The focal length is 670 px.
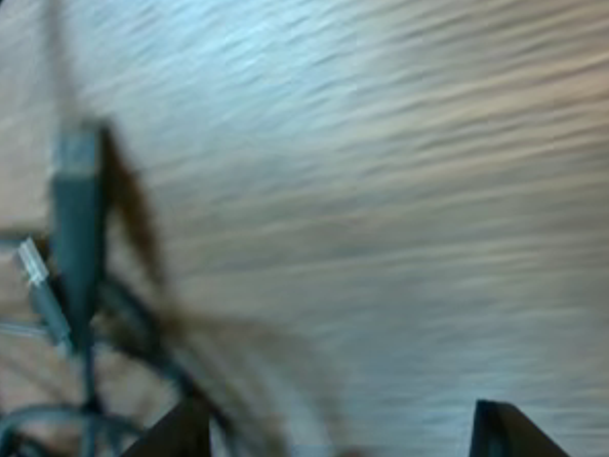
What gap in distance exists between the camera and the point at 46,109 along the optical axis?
0.602ft

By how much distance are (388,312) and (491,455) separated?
0.214 feet

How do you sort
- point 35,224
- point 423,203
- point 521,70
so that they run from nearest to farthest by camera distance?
point 521,70, point 423,203, point 35,224

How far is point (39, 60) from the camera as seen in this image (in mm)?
178

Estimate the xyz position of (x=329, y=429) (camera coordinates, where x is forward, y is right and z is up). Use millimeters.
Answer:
(175, 7, -52)

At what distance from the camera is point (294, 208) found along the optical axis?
15.4 centimetres

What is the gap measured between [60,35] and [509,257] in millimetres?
123

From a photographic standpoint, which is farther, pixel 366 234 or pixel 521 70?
pixel 366 234

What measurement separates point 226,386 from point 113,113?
8.0cm

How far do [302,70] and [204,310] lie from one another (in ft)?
0.243

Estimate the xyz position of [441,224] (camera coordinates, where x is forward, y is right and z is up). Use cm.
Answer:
(13.7, 2.9, 0.1)

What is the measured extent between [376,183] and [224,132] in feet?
0.129

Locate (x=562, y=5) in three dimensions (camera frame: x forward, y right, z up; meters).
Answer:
(0.110, 0.045, 0.039)

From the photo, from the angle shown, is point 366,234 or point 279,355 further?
point 279,355

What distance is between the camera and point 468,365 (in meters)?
0.147

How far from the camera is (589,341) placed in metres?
0.131

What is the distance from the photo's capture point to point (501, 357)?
0.142 metres

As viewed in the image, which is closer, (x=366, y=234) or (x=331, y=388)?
(x=366, y=234)

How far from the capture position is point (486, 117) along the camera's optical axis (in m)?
0.124

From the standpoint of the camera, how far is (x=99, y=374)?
216 mm

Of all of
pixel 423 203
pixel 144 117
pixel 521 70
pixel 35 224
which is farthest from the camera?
pixel 35 224

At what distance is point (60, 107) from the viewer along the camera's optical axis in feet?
0.592

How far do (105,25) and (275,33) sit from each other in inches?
1.91
